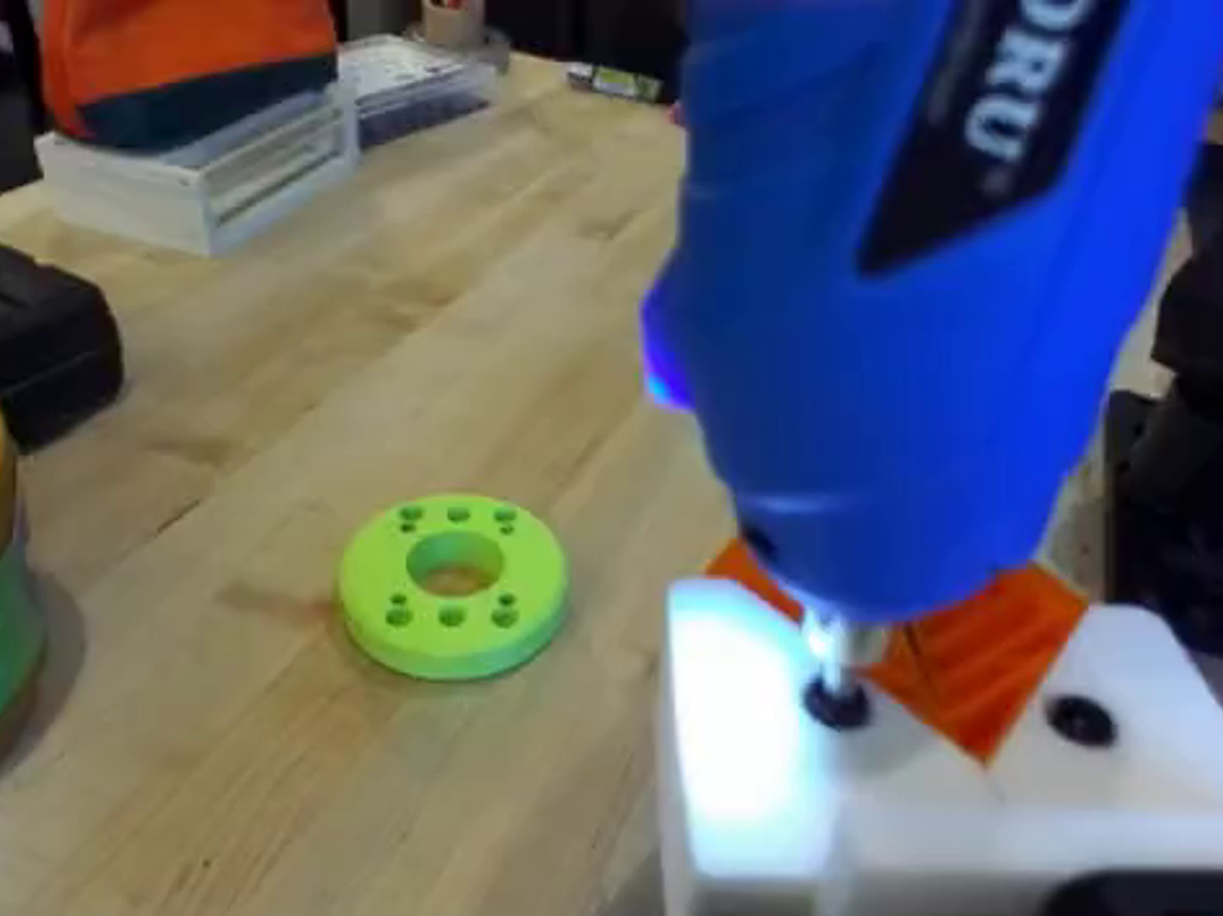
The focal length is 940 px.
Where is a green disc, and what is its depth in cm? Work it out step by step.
Location: (453, 565)
Endpoints: (340, 587), (567, 587)
Size in pixels = 567 − 340 = 227 px
True size ≈ 8.6 cm
Depth = focal length × true size / size in pixels = 940 × 8.6 / 227 = 35.6 cm
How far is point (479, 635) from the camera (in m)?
0.343
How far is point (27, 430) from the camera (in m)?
0.416
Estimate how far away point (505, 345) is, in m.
0.538
